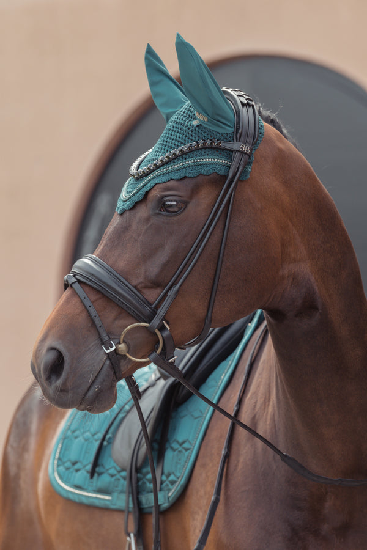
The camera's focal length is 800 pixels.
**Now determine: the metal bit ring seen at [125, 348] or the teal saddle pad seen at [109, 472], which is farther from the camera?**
teal saddle pad

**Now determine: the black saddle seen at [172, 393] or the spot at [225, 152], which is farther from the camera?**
black saddle seen at [172, 393]

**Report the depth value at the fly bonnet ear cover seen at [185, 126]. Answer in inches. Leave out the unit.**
52.5

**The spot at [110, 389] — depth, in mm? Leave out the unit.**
1303

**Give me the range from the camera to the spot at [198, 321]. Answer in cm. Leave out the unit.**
133.7

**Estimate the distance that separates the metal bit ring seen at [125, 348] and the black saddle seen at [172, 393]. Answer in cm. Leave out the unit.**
52.5

